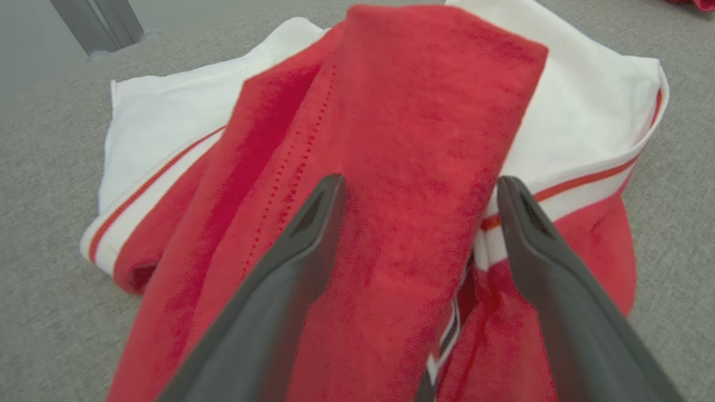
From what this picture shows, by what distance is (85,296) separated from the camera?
0.494 ft

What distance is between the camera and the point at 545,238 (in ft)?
0.252

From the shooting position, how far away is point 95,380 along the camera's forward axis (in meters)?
0.133

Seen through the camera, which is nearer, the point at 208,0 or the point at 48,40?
the point at 48,40

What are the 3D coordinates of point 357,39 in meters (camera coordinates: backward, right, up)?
(-0.110, 0.000, 0.049)

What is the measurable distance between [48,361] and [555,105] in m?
0.204

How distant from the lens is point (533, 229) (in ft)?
0.262

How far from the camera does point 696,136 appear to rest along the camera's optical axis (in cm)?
17.3

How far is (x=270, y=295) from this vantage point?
73 millimetres

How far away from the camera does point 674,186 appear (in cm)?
15.6

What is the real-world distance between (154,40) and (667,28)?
373 millimetres

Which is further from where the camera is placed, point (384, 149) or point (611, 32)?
point (611, 32)

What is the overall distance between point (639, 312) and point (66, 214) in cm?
23.4

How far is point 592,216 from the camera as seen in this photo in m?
0.123

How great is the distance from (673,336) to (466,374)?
0.081 metres

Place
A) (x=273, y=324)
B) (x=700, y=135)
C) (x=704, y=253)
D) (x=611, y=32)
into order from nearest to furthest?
(x=273, y=324), (x=704, y=253), (x=700, y=135), (x=611, y=32)

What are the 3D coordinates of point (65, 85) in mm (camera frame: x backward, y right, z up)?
(-244, -178, 72)

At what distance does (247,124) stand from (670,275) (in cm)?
16.7

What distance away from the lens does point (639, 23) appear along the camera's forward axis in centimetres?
23.8

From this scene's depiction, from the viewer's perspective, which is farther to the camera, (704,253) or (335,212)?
(704,253)

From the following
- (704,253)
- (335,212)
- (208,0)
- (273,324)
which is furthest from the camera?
(208,0)

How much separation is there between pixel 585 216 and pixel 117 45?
618mm

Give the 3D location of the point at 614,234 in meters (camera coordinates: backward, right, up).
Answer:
(-0.133, 0.098, -0.013)
